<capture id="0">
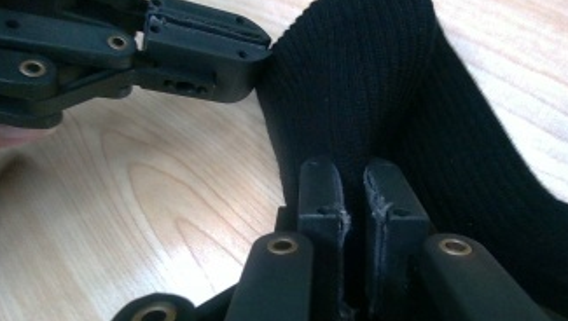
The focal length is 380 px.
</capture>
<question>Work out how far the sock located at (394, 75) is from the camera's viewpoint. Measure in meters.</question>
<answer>0.101</answer>
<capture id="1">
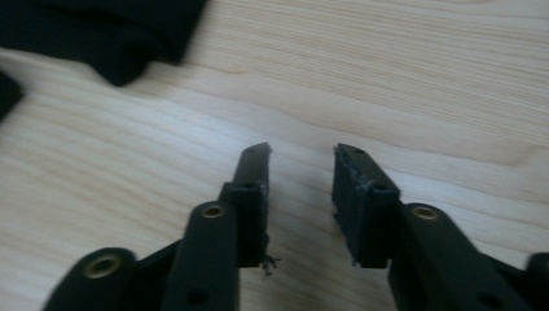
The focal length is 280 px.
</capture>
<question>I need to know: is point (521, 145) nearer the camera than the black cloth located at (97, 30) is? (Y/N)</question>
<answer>Y</answer>
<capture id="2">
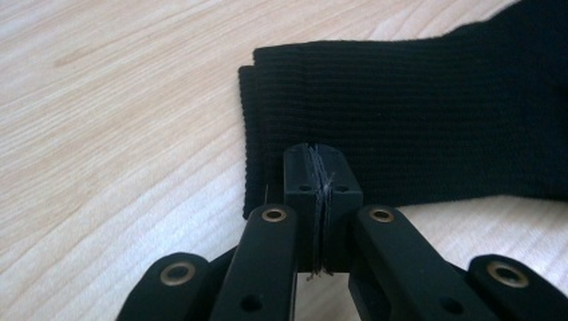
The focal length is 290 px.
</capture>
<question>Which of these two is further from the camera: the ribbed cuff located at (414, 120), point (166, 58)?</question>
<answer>point (166, 58)</answer>
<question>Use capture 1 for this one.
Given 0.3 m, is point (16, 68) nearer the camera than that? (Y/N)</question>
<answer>Y</answer>
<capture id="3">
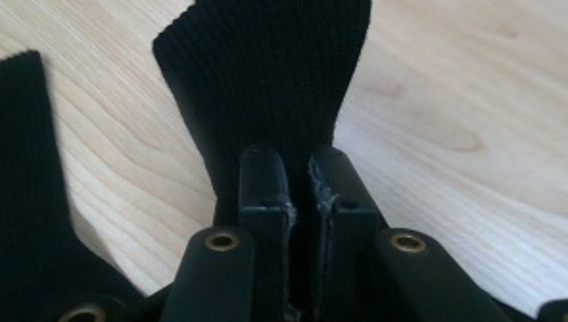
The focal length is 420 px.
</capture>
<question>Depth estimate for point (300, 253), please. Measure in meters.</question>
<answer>0.090</answer>
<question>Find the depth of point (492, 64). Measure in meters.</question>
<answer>0.208</answer>
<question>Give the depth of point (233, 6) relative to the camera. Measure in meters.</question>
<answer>0.111</answer>
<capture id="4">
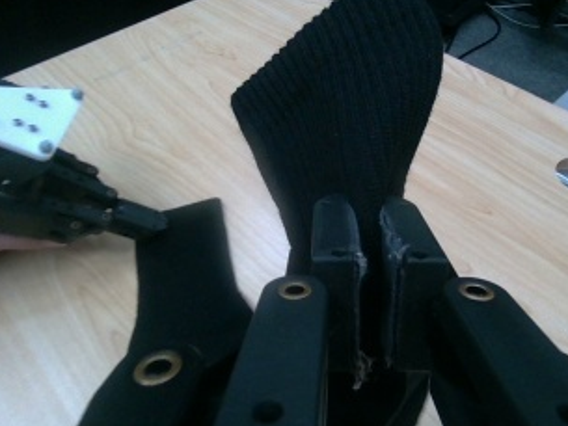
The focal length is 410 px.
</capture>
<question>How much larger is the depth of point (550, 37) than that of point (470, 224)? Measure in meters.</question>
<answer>1.292</answer>
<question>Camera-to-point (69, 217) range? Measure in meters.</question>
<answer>0.290</answer>
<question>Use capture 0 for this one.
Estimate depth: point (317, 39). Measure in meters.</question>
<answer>0.116</answer>
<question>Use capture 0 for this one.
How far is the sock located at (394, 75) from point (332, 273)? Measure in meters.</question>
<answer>0.055</answer>
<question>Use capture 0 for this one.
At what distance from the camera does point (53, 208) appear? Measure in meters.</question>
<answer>0.178</answer>
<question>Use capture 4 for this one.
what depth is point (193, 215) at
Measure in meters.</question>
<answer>0.353</answer>
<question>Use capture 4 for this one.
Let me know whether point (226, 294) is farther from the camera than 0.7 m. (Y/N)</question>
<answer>N</answer>
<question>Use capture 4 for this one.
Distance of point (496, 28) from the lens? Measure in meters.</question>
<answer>1.687</answer>
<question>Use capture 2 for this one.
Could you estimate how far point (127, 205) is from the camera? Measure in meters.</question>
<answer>0.121</answer>
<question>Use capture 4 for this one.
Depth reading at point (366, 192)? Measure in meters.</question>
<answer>0.105</answer>
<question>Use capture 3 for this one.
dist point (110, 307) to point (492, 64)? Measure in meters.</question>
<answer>0.206</answer>
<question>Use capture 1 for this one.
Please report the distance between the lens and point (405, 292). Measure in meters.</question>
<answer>0.066</answer>
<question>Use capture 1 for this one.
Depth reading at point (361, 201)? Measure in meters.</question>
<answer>0.072</answer>
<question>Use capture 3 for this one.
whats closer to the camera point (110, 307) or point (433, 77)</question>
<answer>point (110, 307)</answer>
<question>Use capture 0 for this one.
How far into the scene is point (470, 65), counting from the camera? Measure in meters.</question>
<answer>0.139</answer>
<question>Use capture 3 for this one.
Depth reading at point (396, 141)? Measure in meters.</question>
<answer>0.193</answer>
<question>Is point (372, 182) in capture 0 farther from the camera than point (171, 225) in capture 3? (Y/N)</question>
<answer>N</answer>
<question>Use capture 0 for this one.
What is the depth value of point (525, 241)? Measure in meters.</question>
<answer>0.088</answer>
